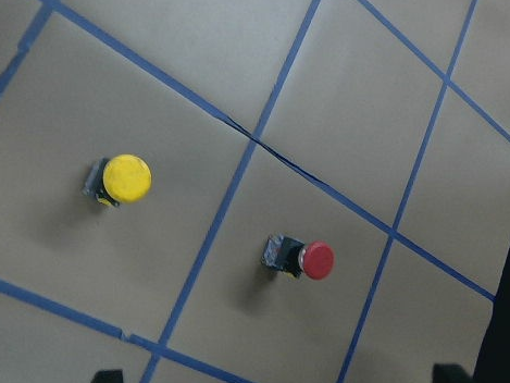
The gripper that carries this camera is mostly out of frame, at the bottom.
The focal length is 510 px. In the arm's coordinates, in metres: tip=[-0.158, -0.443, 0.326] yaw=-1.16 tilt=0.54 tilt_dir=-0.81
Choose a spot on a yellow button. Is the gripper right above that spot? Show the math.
Yellow button: at (127, 180)
Spot straight below the gripper: (67, 287)
Offset right in the image ≈ 0.029 m
Offset up in the image ≈ 0.089 m
Image right, in the arm's axes = (cos(yaw), sin(yaw)) = (cos(-1.16), sin(-1.16)) = (0.399, -0.917)
Image up, in the arm's axes = (-sin(yaw), cos(yaw)) = (0.917, 0.399)
Move = offset right × image right + offset up × image up = 0.029 × (0.399, -0.917) + 0.089 × (0.917, 0.399) = (0.093, 0.009) m
Goal = tip + move = (-0.158, -0.443) + (0.093, 0.009) = (-0.065, -0.434) m
Distance to move = √(0.093² + 0.009²) = 0.093 m
Lined up (within 0.02 m)? 0.093 ≥ 0.02, so no
